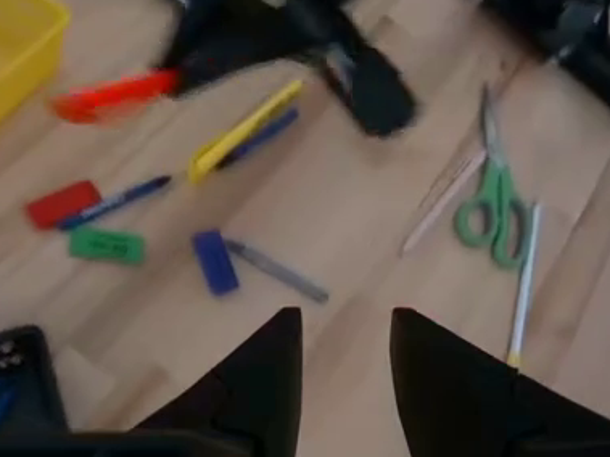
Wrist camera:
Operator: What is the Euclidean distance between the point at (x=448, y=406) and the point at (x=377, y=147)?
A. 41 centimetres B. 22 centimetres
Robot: A. 41 centimetres
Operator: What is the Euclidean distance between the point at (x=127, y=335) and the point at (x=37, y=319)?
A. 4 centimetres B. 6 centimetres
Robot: B. 6 centimetres
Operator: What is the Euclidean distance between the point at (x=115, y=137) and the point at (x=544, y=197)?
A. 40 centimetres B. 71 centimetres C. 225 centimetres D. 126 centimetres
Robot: A. 40 centimetres
